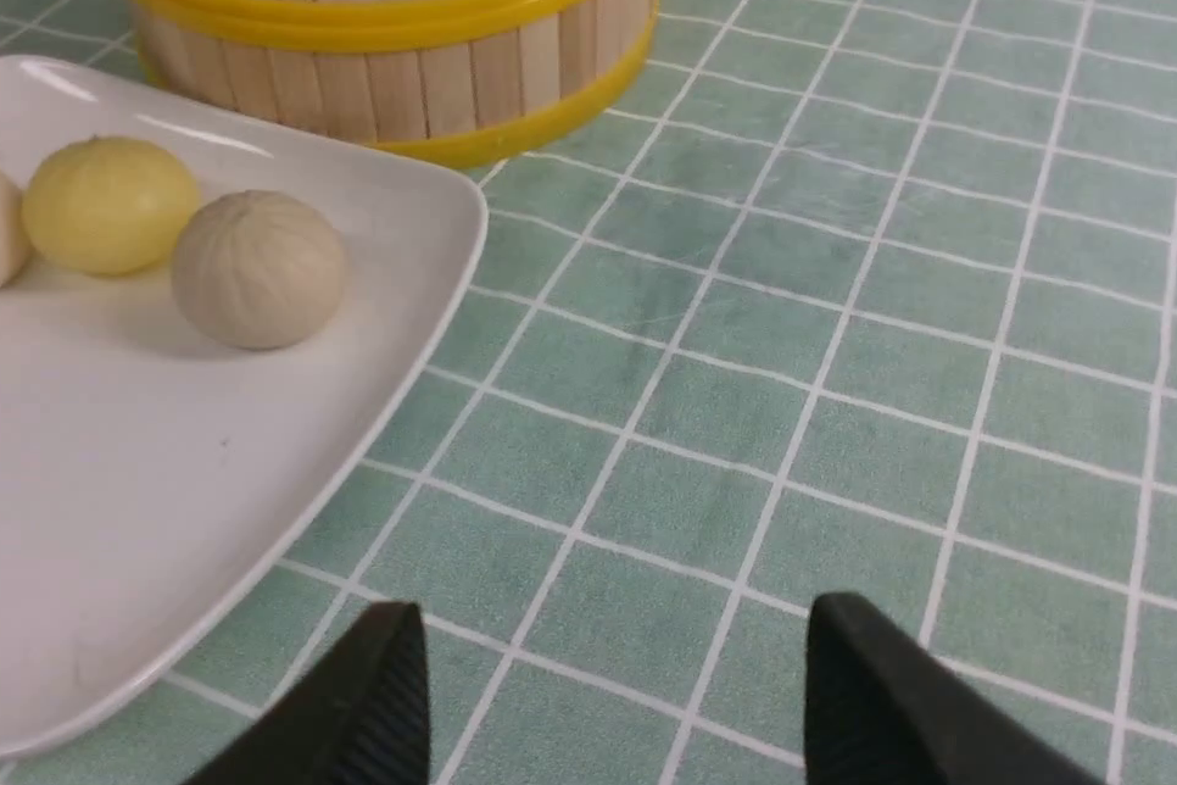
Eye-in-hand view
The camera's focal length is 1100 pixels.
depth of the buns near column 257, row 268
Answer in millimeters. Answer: 323 mm
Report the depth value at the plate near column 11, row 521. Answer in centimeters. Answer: 30.6 cm
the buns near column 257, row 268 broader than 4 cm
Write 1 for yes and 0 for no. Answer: 1
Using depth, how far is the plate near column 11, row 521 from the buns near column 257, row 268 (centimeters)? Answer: 9.7 cm
